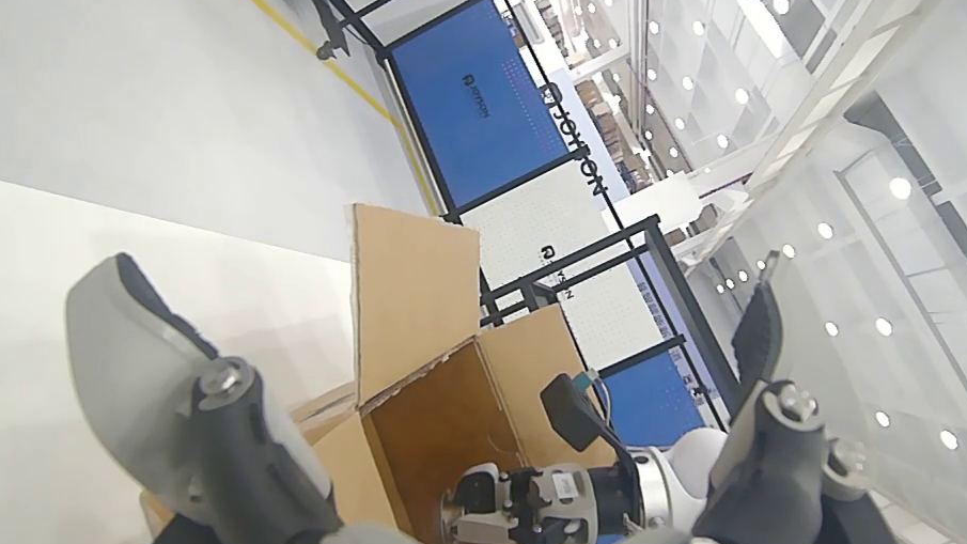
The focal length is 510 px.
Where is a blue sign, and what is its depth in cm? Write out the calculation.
Pixel: (482, 114)
Edges: (420, 126), (529, 75)
Size in the image = sqrt((529 - 420)^2 + (126 - 75)^2) = 120 px
Actual size ≈ 86.5 cm
Depth = focal length * actual size / size in the image = 510 * 86.5 / 120 = 367.6 cm
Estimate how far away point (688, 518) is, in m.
0.429
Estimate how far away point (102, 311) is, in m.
0.082
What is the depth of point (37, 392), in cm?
27.9
